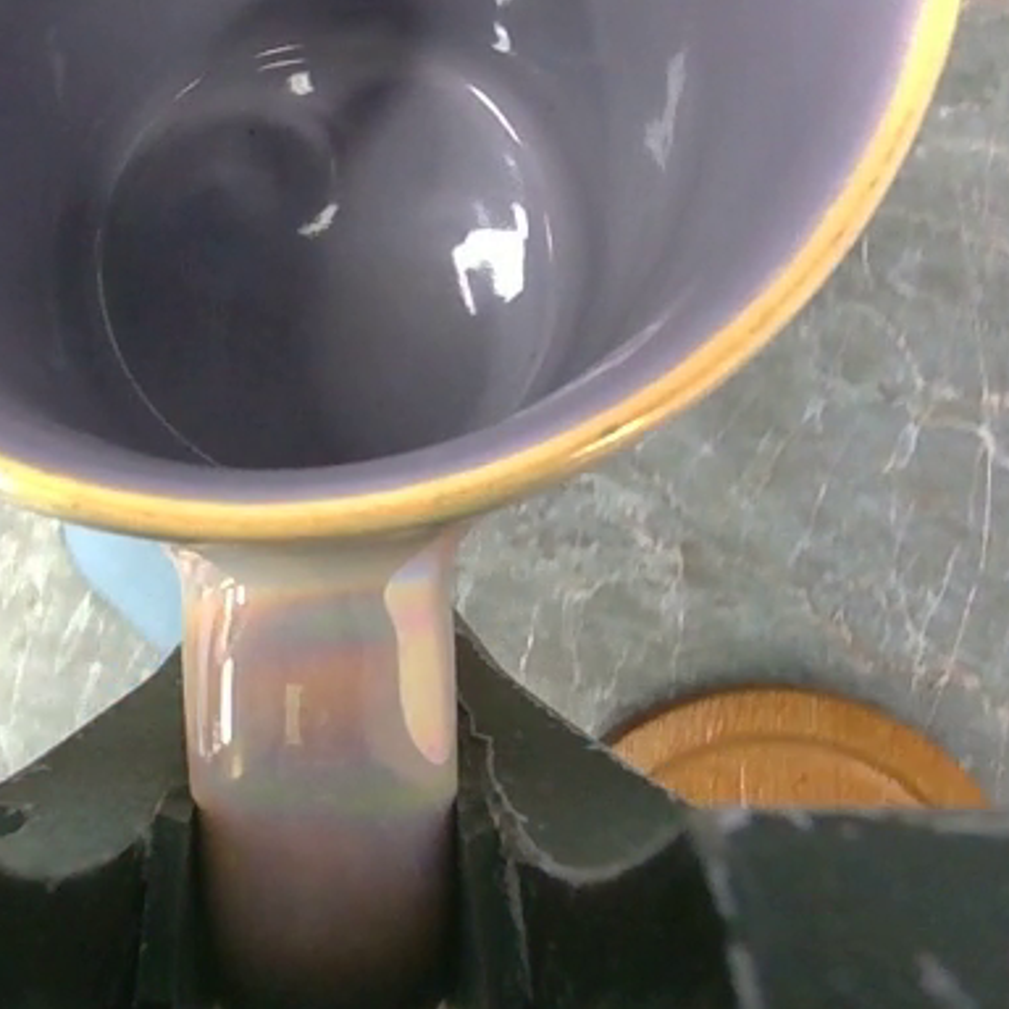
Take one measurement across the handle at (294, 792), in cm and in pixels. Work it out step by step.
Actual size ≈ 1.9 cm
Opposite edges: (196, 799), (455, 781)
Apparent size = √((455 - 196)² + (799 - 781)²) = 260 px
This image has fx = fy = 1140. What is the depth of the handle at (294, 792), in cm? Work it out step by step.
Distance = focal length × actual size / apparent size = 1140 × 1.9 / 260 = 8.3 cm
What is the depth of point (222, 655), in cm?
8.5
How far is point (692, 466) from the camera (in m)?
0.252
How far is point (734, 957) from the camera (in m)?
0.031
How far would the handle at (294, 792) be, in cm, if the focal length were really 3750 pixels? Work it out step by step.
Distance = focal length × actual size / apparent size = 3750 × 1.9 / 260 = 27.4 cm
